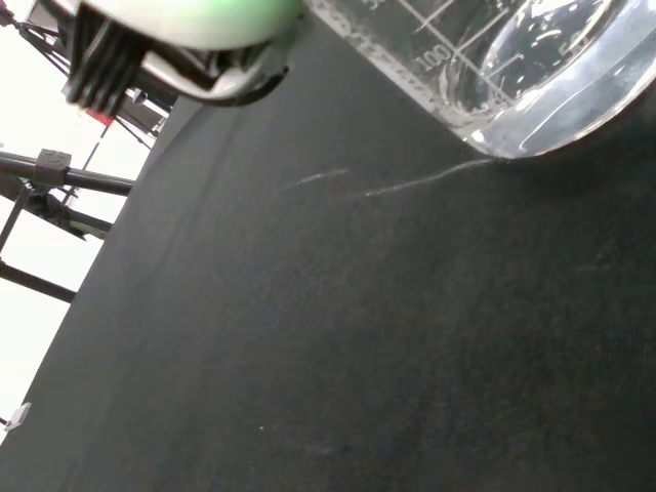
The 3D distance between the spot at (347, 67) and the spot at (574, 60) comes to 17.6 cm.
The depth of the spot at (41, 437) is 40.5 cm.
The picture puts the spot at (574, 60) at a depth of 13.1 cm.
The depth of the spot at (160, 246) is 41.6 cm.
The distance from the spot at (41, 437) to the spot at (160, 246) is 14.3 cm.
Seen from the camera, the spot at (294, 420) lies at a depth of 17.6 cm.
